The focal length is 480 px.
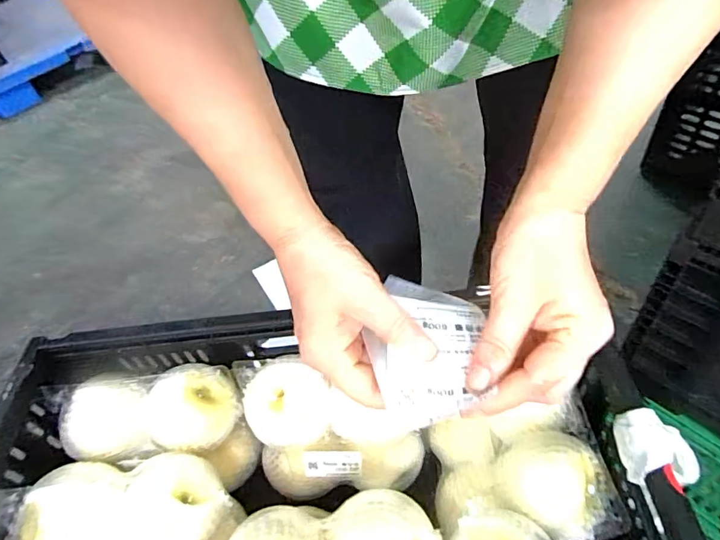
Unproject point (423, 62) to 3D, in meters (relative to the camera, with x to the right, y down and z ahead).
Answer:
(0.053, -0.169, 0.386)

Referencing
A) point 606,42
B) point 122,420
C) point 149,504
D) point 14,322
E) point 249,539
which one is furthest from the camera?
point 14,322

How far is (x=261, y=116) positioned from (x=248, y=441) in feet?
1.35

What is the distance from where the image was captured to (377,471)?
507 mm

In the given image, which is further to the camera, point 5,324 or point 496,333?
point 5,324

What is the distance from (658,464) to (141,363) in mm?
513

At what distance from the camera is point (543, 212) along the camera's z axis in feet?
0.82

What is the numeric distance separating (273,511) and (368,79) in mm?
391

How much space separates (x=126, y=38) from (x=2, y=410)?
392 mm

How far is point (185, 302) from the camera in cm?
99.9

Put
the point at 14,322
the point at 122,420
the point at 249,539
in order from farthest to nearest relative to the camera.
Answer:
the point at 14,322, the point at 122,420, the point at 249,539

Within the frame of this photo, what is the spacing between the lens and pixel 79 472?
46.0cm

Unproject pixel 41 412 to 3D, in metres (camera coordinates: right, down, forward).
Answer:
(-0.337, 0.151, 0.517)

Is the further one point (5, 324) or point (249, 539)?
point (5, 324)

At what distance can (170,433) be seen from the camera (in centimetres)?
50.0

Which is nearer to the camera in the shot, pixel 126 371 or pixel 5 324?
pixel 126 371

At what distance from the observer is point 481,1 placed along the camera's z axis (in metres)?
0.35

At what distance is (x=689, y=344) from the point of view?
0.44 m

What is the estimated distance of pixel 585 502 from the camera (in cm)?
40.9

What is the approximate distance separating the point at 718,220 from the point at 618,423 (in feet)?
0.59

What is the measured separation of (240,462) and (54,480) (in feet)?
0.59

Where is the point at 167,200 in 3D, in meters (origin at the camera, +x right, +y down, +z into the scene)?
(-0.479, -0.173, 1.211)

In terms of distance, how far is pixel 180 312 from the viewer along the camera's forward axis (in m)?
0.98
